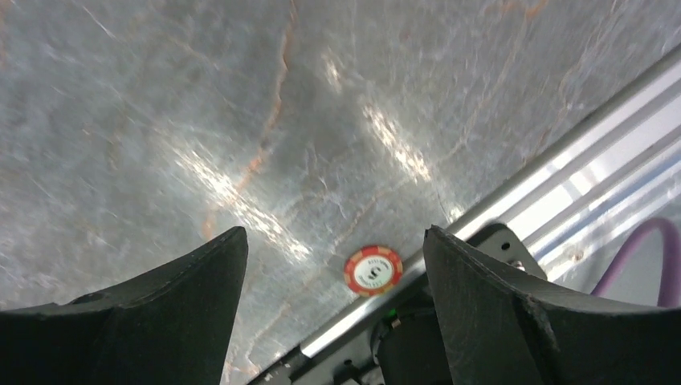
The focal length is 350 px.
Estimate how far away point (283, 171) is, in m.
0.200
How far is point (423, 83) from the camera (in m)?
0.190
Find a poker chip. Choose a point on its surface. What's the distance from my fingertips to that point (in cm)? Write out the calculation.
Where the fingertips would meet: at (335, 232), depth ≈ 15.0 cm
Poker chip: at (372, 274), depth ≈ 23.3 cm
Forward = object depth − fingertip depth = 23.3 − 15.0 = 8.3 cm
Right of the fingertips ≈ 2.4 cm
Down from the fingertips ≈ 3.8 cm
Straight-line distance = √(forward² + right² + down²) = √(8.3² + 2.4² + 3.8²) = 9.4 cm
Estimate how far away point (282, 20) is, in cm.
16.9
